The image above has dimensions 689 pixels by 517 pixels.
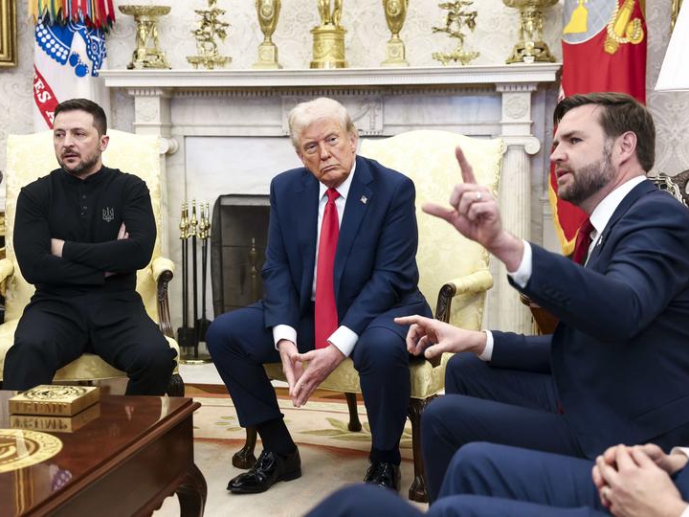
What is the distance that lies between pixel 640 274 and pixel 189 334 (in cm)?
395

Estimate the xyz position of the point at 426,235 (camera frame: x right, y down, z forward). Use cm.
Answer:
(31, -9, 361)

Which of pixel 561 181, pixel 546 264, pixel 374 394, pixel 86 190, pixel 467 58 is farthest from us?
pixel 467 58

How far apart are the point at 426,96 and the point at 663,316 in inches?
132

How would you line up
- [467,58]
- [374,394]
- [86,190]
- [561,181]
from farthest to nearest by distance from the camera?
[467,58] > [86,190] > [374,394] > [561,181]

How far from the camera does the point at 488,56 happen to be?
504 cm

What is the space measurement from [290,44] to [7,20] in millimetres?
1648

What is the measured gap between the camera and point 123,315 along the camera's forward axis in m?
3.32

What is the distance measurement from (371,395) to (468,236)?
1332 millimetres

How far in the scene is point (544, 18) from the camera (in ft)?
16.1

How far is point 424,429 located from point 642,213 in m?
0.73

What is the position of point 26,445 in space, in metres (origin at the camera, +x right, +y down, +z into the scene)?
(-0.71, 0.41, 2.10)

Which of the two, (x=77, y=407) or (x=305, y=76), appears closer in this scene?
(x=77, y=407)

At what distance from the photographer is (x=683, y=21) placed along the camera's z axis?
7.86 ft

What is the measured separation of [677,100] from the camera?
187 inches

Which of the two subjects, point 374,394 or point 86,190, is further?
point 86,190

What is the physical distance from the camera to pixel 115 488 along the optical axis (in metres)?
2.07

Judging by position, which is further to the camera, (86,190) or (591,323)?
(86,190)

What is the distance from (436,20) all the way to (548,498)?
12.3 feet

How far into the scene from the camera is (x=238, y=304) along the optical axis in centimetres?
557

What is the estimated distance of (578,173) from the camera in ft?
6.92

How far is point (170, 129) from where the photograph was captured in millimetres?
5422

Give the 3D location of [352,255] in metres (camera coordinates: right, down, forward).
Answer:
(0.03, -0.01, 3.19)
